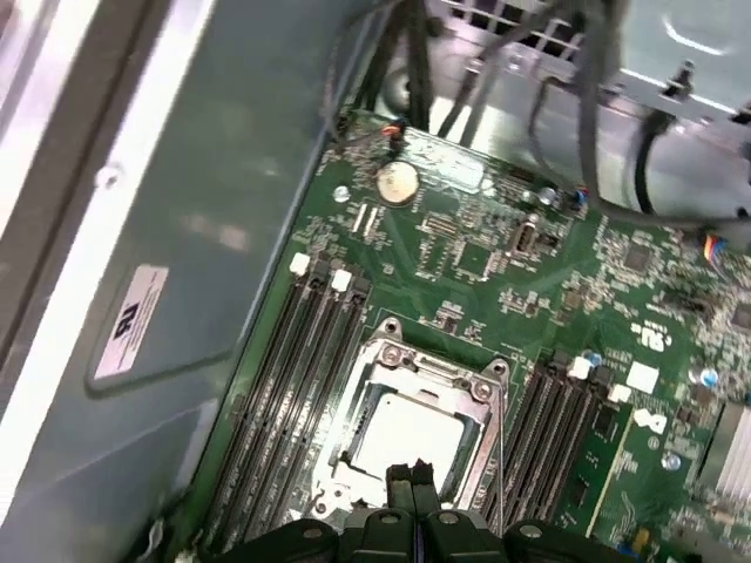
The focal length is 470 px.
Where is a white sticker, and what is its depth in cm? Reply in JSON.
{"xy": [129, 331], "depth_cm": 12.0}
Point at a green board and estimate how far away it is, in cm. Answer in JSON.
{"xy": [595, 286], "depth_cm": 22.5}
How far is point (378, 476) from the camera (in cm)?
21.8
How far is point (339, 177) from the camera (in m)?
0.230
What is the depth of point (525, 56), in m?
0.240
